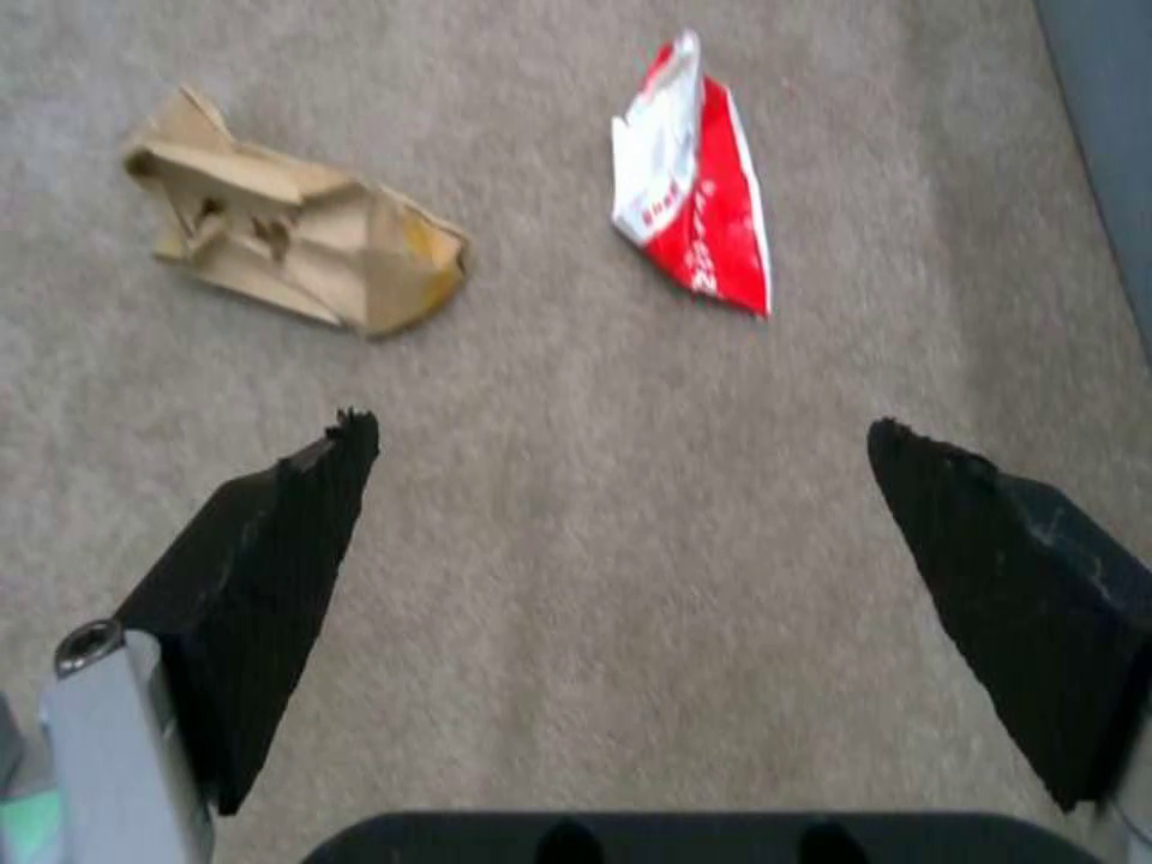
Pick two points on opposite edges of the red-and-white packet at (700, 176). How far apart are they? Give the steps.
Physical size ~ 9.5 cm
Endpoints: (615, 189), (753, 169)
Apparent size = sqrt((753 - 615)**2 + (189 - 169)**2) = 139 px
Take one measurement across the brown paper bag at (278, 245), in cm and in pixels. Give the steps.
Physical size ~ 7.9 cm
Endpoints: (253, 296), (320, 165)
Apparent size = sqrt((320 - 253)**2 + (296 - 165)**2) = 147 px
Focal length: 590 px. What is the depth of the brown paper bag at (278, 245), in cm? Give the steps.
Distance from the camera = focal length * physical size / apparent size = 590 * 7.9 / 147 = 31.7 cm
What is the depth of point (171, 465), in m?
0.31
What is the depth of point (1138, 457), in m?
0.35
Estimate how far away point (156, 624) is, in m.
0.07
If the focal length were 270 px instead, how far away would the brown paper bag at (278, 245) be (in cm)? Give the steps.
Distance from the camera = focal length * physical size / apparent size = 270 * 7.9 / 147 = 14.5 cm
